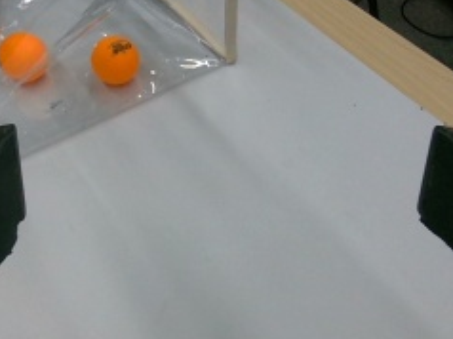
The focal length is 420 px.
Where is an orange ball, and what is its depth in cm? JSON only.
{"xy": [115, 54], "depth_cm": 34.2}
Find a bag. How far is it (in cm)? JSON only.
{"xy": [56, 10], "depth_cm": 41.8}
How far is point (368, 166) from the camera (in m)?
0.32
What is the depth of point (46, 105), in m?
0.34
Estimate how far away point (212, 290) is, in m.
0.25
